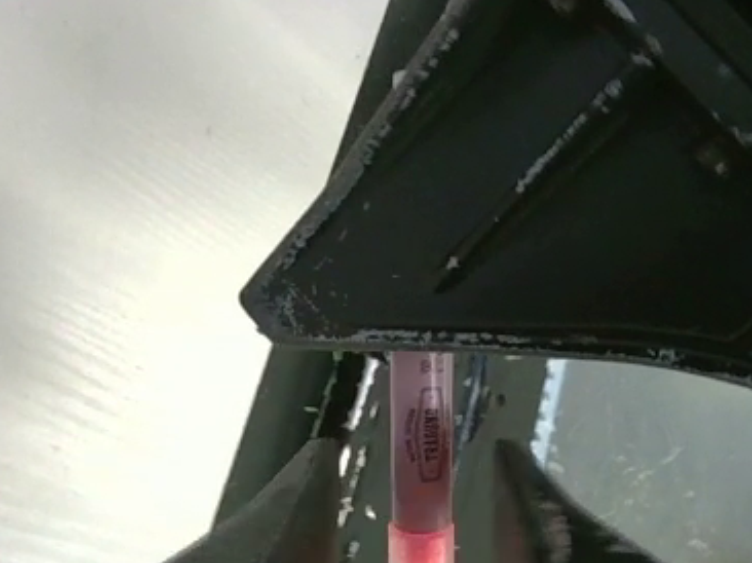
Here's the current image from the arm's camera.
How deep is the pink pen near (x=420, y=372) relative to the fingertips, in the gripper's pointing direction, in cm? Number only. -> 0.5
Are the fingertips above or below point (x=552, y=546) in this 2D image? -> above
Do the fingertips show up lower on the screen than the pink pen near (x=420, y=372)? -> yes
